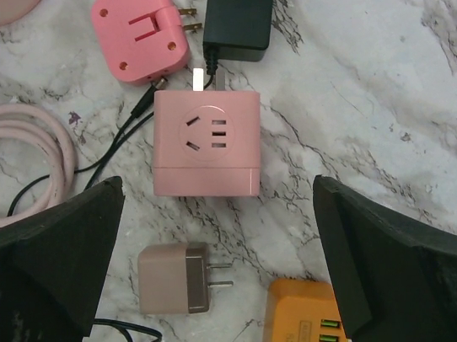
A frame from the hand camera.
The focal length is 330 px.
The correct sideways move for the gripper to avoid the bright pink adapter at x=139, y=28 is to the right.
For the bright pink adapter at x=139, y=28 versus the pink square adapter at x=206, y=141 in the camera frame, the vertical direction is up.
